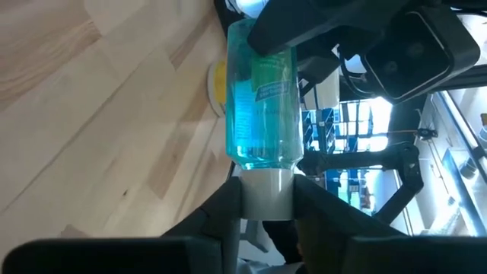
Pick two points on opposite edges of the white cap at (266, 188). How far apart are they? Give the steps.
Actual size ≈ 1.9 cm
Edge pixels: (266, 169), (268, 220)
Size in the image = √((268 - 266)² + (220 - 169)²) = 51 px
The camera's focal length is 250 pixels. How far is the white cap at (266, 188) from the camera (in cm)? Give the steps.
Distance = focal length × actual size / size in the image = 250 × 1.9 / 51 = 9.3 cm
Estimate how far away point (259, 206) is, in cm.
9.3
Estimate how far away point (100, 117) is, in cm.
22.7
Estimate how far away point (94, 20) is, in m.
0.225
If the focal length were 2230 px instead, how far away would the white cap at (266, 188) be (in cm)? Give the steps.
Distance = focal length × actual size / size in the image = 2230 × 1.9 / 51 = 83.1 cm
